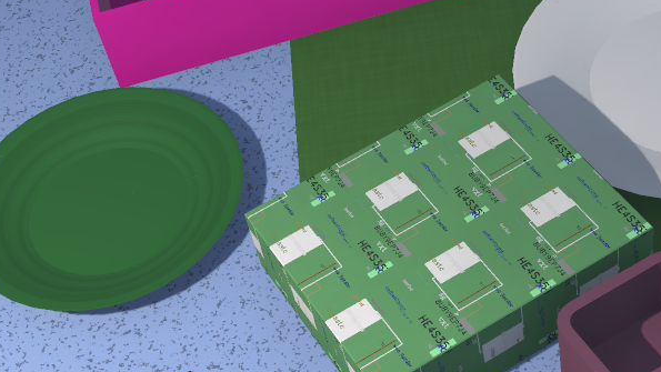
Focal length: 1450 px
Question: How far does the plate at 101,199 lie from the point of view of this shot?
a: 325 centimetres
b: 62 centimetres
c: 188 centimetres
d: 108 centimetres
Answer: d

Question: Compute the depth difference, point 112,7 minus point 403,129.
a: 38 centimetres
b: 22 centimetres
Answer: b

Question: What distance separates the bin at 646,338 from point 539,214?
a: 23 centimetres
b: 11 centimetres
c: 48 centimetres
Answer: b

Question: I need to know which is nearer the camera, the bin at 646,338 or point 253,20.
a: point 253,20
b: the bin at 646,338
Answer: b

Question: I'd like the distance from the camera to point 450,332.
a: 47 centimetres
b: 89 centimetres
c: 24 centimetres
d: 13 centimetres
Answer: b

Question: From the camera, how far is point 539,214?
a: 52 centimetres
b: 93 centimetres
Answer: b

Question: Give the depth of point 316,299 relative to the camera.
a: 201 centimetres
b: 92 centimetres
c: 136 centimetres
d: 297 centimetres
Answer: b

